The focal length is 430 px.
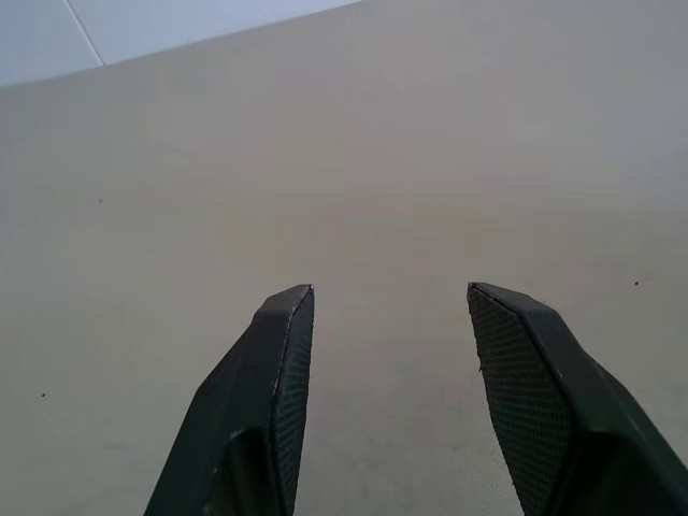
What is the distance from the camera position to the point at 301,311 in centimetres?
8.6

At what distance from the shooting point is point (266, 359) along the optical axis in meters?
0.068

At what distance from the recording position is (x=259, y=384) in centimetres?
6.5

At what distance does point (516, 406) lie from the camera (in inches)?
2.97

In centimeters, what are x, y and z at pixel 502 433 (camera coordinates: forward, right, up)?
(8.3, 3.1, -3.4)

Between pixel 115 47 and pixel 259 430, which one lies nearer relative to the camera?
pixel 259 430

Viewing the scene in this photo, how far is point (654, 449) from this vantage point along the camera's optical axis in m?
0.057

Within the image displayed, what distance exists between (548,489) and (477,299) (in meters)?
0.040

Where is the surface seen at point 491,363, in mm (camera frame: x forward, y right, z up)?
(88, 31, -21)

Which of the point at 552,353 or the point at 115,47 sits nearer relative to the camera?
the point at 552,353

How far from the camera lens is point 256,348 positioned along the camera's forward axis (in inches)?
2.79

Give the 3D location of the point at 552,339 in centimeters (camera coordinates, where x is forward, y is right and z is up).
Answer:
(6.9, 3.4, -1.3)

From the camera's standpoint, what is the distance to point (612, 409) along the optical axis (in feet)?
0.196

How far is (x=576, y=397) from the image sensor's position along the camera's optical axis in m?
0.061

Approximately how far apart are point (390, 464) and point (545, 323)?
0.186 feet

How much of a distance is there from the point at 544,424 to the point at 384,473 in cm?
5.2

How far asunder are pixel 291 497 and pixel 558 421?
0.044 metres

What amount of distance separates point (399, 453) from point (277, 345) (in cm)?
5.4

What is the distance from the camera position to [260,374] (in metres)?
0.066
